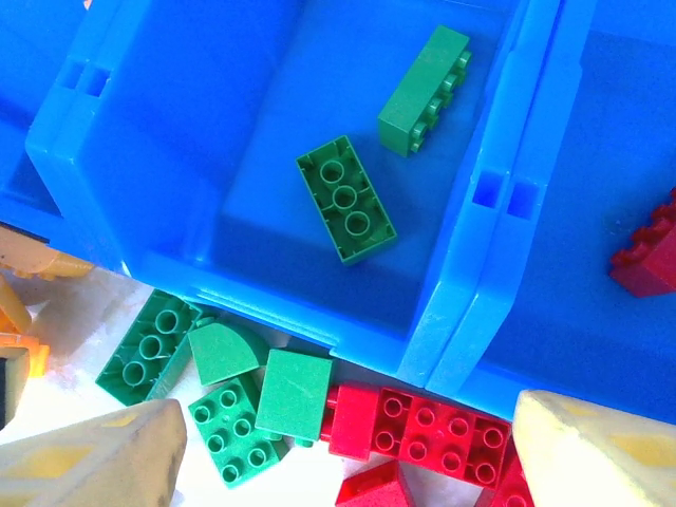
**Question:** Depth reading at the spot at pixel 457,360, in inches? A rough figure will do. Return JSON.
**Answer:** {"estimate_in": 6}

**Question:** The spot at pixel 188,115 further away than the spot at pixel 300,59? Return JSON.
**Answer:** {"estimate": false}

**Question:** From where this photo was taken, how far away is the spot at pixel 323,330, in inches? A rough figure will do. Return JSON.
**Answer:** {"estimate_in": 7}

**Question:** What is the distance between the camera and the spot at pixel 365,388, in inches? A rough figure will do. Return JSON.
**Answer:** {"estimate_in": 8}

**Question:** Determine the distance from the spot at pixel 457,360 to the spot at pixel 300,59. Answer in inches. A rough figure will do. Return JSON.
**Answer:** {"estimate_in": 8}

**Question:** Which is nearest the camera out of the spot at pixel 118,263 and the spot at pixel 318,250? Return JSON.
**Answer:** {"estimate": "spot at pixel 118,263"}

